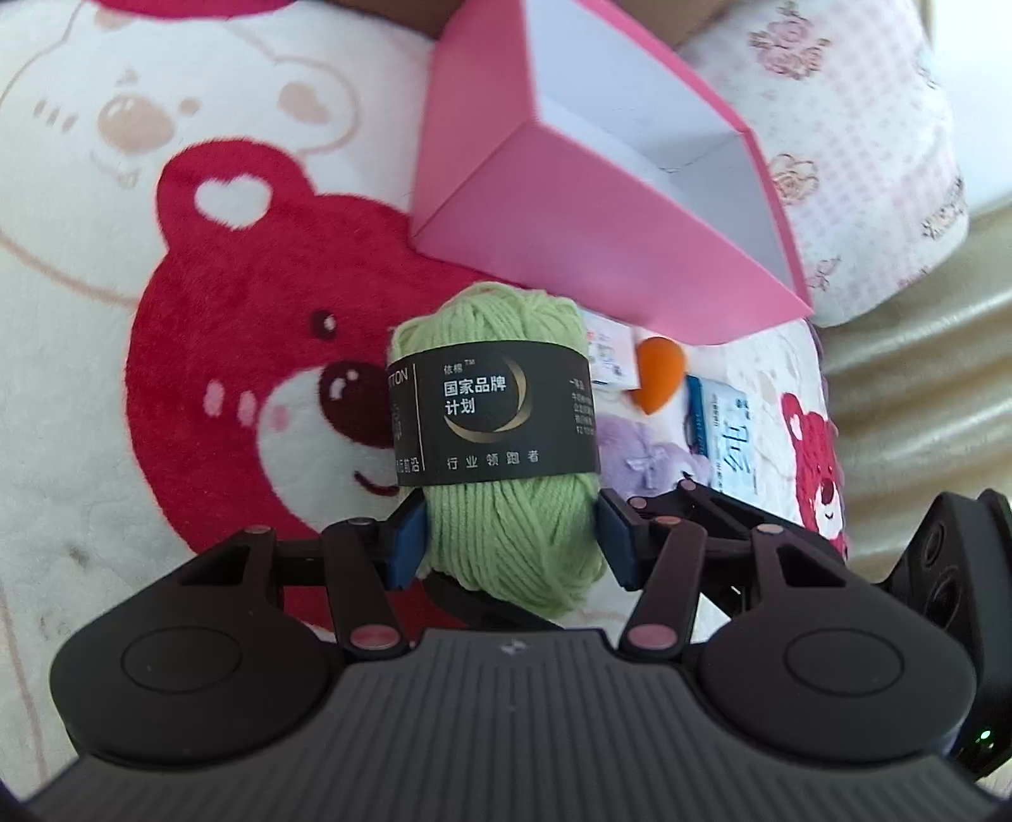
For which would a laser rangefinder at the camera measure a shorter light flight time: the purple plush or the green yarn ball? Answer: the green yarn ball
Does a rightward nudge carry the orange sponge away from the centre or toward the centre of the image? Answer: away from the centre
A time-of-flight sensor at the camera times light round trips. Which gives the shorter round trip: the purple plush or the green yarn ball? Answer: the green yarn ball
If y counts upward from the bottom of the image, does max(y of the green yarn ball, y of the orange sponge) equal the y of the green yarn ball? Answer: no
